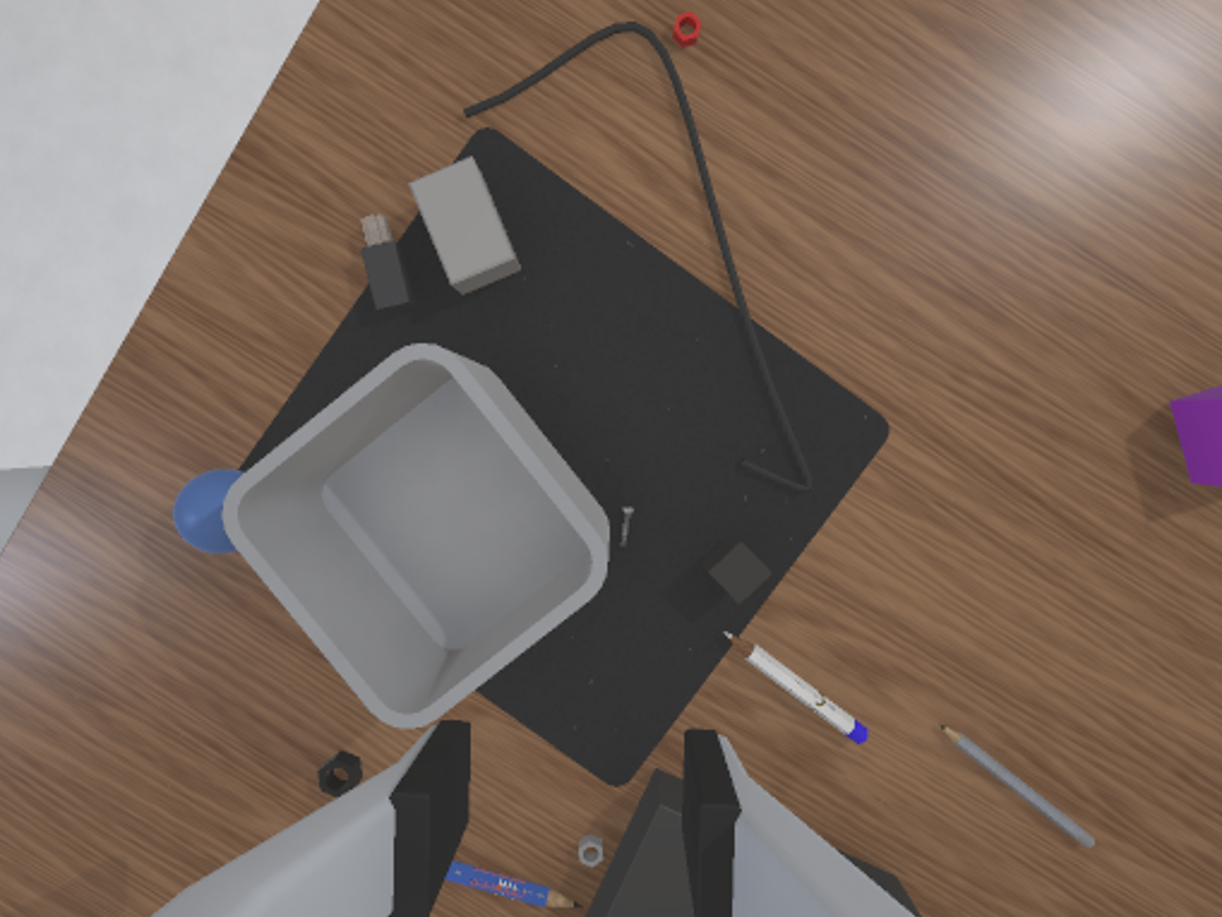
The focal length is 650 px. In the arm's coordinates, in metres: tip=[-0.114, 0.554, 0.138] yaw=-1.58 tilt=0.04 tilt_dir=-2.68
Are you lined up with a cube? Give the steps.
Cube: at (735, 570)
Spot straight below the gripper: (597, 581)
Offset right in the image ≈ 0.069 m
Offset up in the image ≈ 0.014 m
Image right, in the arm's axes = (cos(yaw), sin(yaw)) = (cos(-1.58), sin(-1.58)) = (-0.009, -1.000)
Image up, in the arm's axes = (-sin(yaw), cos(yaw)) = (1.000, -0.009)
Move = offset right × image right + offset up × image up = 0.069 × (-0.009, -1.000) + 0.014 × (1.000, -0.009) = (0.013, -0.069) m
Target = tip + move = (-0.114, 0.554) + (0.013, -0.069) = (-0.101, 0.485) m
Length of the move = √(0.013² + (-0.069)²) = 0.070 m
Lined up (within 0.02 m)? 0.070 ≥ 0.02, so no
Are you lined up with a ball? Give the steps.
Ball: at (205, 512)
Spot straight below the gripper: (597, 581)
Offset right in the image ≈ -0.186 m
Offset up in the image ≈ 0.039 m
Image right, in the arm's axes = (cos(yaw), sin(yaw)) = (cos(-1.58), sin(-1.58)) = (-0.009, -1.000)
Image up, in the arm's axes = (-sin(yaw), cos(yaw)) = (1.000, -0.009)
Move = offset right × image right + offset up × image up = -0.186 × (-0.009, -1.000) + 0.039 × (1.000, -0.009) = (0.041, 0.186) m
Target = tip + move = (-0.114, 0.554) + (0.041, 0.186) = (-0.073, 0.740) m
Length of the move = √(0.041² + 0.186²) = 0.190 m
Lined up (within 0.02 m)? 0.190 ≥ 0.02, so no
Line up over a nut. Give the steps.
Nut: at (586, 855)
Spot straight below the gripper: (597, 581)
Offset right in the image ≈ -0.003 m
Offset up in the image ≈ -0.152 m
Image right, in the arm's axes = (cos(yaw), sin(yaw)) = (cos(-1.58), sin(-1.58)) = (-0.009, -1.000)
Image up, in the arm's axes = (-sin(yaw), cos(yaw)) = (1.000, -0.009)
Move = offset right × image right + offset up × image up = -0.003 × (-0.009, -1.000) + (-0.152) × (1.000, -0.009) = (-0.152, 0.004) m
Target = tip + move = (-0.114, 0.554) + (-0.152, 0.004) = (-0.266, 0.558) m
Length of the move = √((-0.152)² + 0.004²) = 0.152 m
Lined up to begin with (within 0.02 m)? 0.152 ≥ 0.02, so no
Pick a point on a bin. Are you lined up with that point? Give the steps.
Bin: at (421, 531)
Spot straight below the gripper: (597, 581)
Offset right in the image ≈ -0.095 m
Offset up in the image ≈ 0.025 m
Image right, in the arm's axes = (cos(yaw), sin(yaw)) = (cos(-1.58), sin(-1.58)) = (-0.009, -1.000)
Image up, in the arm's axes = (-sin(yaw), cos(yaw)) = (1.000, -0.009)
Move = offset right × image right + offset up × image up = -0.095 × (-0.009, -1.000) + 0.025 × (1.000, -0.009) = (0.026, 0.095) m
Target = tip + move = (-0.114, 0.554) + (0.026, 0.095) = (-0.088, 0.649) m
Length of the move = √(0.026² + 0.095²) = 0.098 m
Lined up (within 0.02 m)? 0.098 ≥ 0.02, so no
